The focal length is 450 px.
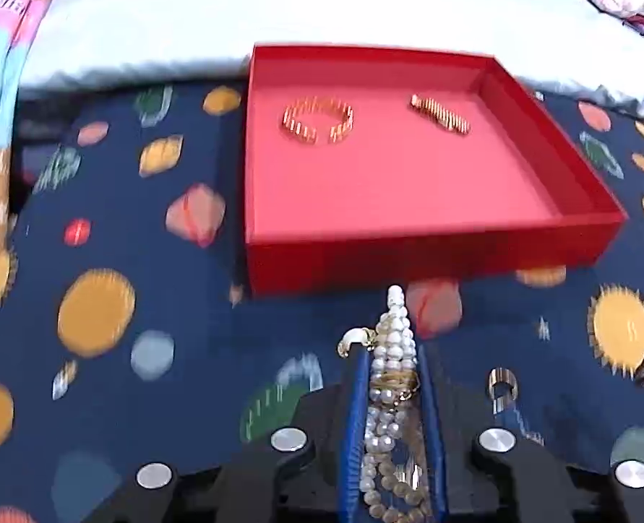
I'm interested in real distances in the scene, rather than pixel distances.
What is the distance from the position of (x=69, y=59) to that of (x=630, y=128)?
0.643m

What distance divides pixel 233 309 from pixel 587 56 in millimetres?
575

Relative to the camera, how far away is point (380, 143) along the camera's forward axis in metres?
0.354

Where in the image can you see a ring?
[501, 384]

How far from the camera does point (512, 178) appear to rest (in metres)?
0.339

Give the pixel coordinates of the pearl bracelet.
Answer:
[392,384]

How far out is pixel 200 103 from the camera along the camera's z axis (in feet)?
1.250

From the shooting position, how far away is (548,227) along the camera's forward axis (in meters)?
0.235

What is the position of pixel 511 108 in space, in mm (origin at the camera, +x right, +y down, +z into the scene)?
(174, -144, 371)

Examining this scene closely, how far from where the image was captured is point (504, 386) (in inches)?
8.80

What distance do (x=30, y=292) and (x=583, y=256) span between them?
0.371 meters

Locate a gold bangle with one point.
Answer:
(318, 122)

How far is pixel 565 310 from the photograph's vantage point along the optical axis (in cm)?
25.6

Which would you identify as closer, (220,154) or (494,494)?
(494,494)

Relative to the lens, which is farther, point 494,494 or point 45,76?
point 45,76

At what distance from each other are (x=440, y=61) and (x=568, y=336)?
290mm

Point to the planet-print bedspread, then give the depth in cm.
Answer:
(102, 420), 19.9 cm

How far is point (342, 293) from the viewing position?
0.258 metres

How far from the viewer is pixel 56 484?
17.2 cm

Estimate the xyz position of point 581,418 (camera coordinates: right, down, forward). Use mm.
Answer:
(143, 92, 209)

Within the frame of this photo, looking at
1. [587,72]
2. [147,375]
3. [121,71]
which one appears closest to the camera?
[147,375]
